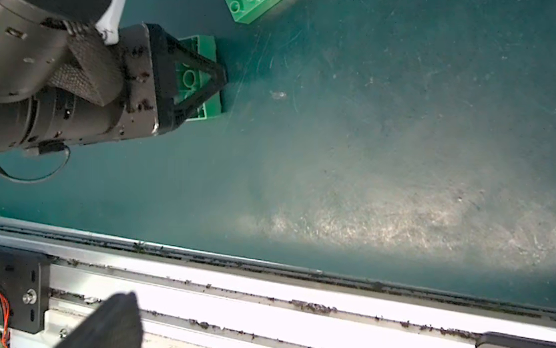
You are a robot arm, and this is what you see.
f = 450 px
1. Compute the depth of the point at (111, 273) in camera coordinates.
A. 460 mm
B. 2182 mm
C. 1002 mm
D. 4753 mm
A. 460 mm
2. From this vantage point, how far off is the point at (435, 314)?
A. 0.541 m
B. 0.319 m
B. 0.319 m
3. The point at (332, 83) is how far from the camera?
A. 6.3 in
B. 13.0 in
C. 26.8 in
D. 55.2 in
B. 13.0 in
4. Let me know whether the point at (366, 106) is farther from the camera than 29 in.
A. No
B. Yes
A. No
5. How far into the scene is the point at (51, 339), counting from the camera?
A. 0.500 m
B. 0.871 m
A. 0.500 m
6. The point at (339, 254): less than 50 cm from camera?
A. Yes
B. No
A. Yes
